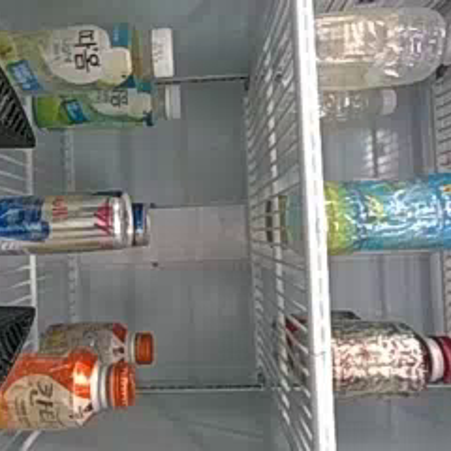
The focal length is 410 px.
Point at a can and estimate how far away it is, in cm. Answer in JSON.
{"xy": [66, 222], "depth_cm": 34.7}
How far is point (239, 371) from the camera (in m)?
0.623
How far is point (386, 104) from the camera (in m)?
0.471
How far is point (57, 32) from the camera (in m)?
0.339
